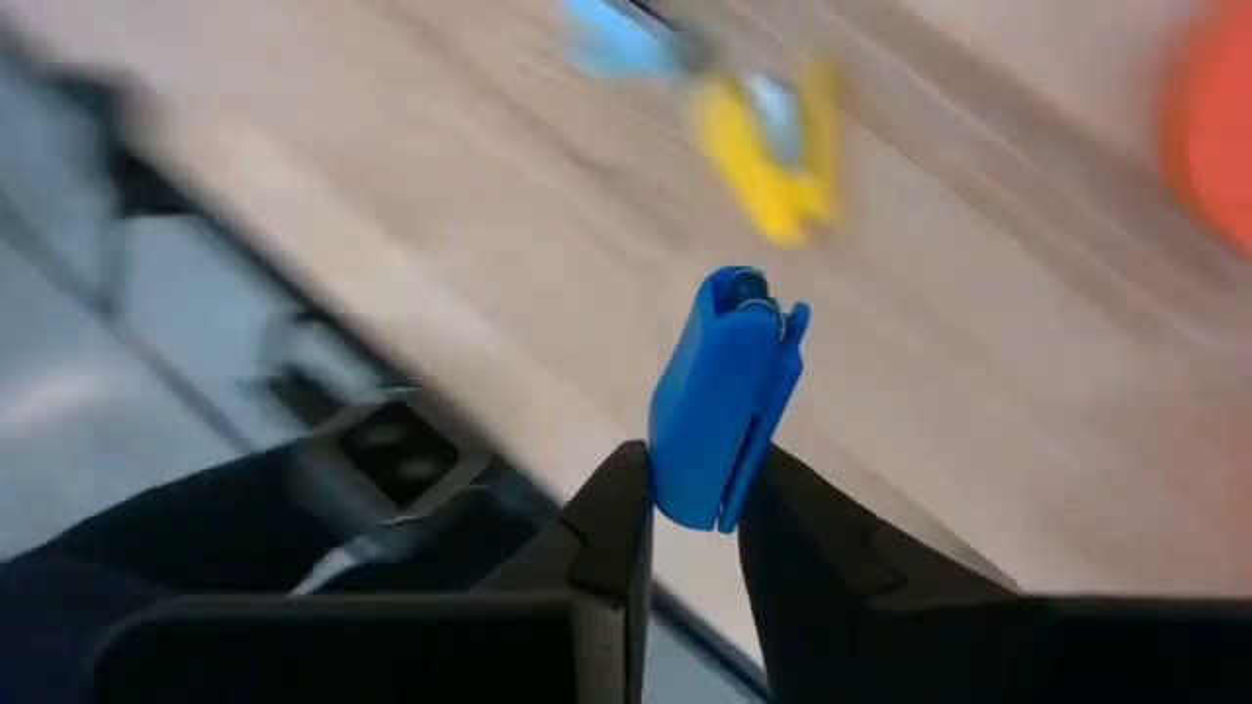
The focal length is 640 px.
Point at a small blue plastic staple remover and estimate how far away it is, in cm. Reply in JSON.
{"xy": [724, 399], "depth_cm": 8.7}
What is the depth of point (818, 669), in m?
0.068
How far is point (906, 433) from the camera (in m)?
0.175
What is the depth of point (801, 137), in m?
0.145
